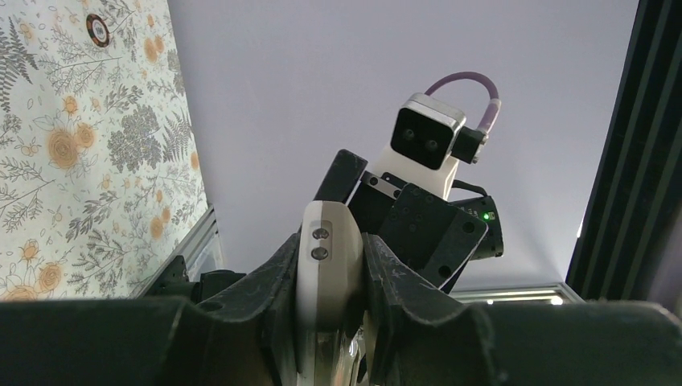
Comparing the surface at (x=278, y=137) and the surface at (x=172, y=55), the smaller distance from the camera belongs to the surface at (x=172, y=55).
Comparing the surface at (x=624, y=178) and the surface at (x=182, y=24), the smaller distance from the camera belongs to the surface at (x=182, y=24).
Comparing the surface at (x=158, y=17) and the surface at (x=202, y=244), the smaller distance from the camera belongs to the surface at (x=158, y=17).
